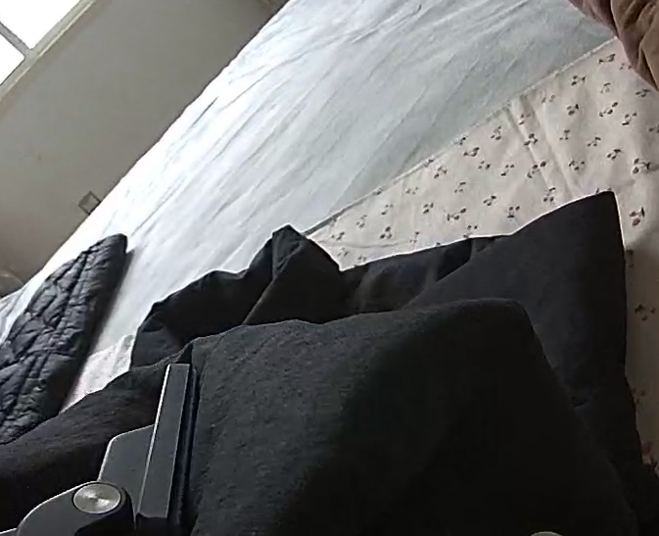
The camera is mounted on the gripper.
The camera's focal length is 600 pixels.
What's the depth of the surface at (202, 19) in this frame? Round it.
250 cm
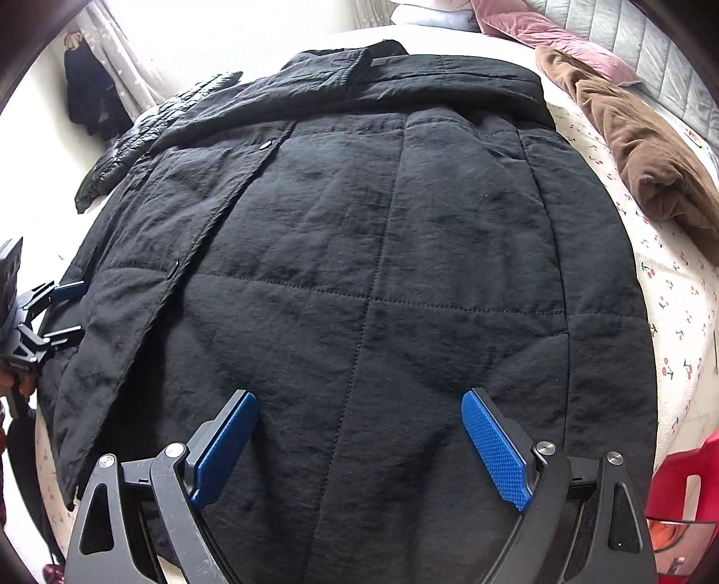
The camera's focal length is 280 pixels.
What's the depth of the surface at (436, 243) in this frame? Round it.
14 cm
